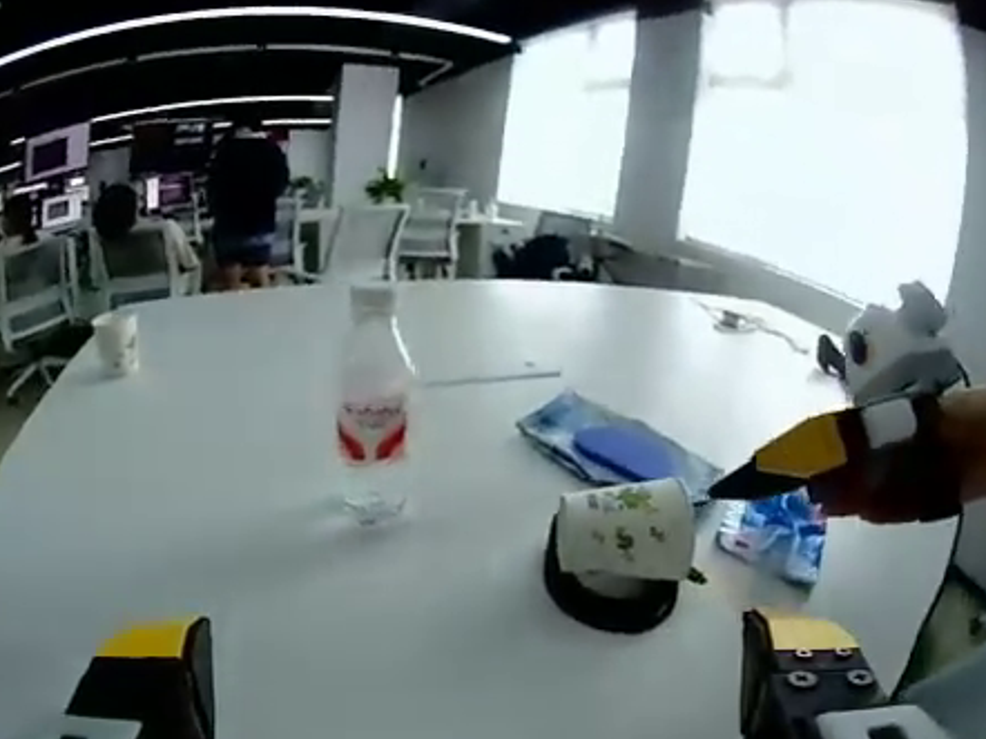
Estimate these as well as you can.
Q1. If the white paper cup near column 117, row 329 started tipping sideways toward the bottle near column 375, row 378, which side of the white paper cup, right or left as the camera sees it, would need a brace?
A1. right

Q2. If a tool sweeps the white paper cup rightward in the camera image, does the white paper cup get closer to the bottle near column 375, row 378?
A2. yes

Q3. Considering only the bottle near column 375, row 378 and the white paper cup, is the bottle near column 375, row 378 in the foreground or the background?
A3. the foreground

